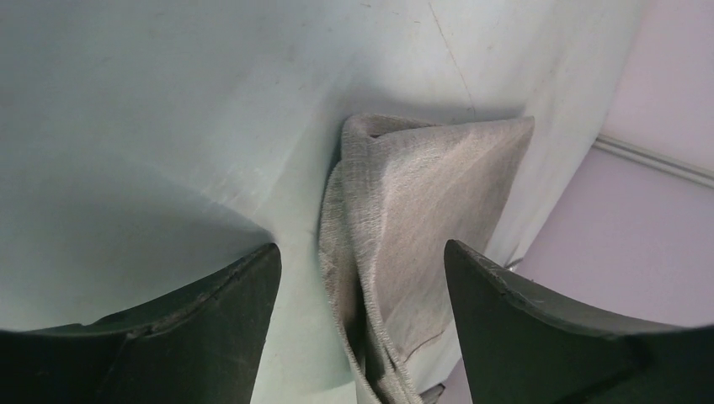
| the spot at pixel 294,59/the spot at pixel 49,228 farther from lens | The spot at pixel 294,59. |
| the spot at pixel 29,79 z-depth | 7.0 cm. |
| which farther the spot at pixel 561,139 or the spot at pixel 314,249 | The spot at pixel 561,139. |
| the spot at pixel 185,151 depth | 10.2 cm. |
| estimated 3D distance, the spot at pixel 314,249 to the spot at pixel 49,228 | 10.4 cm. |
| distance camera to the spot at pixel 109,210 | 9.4 cm. |
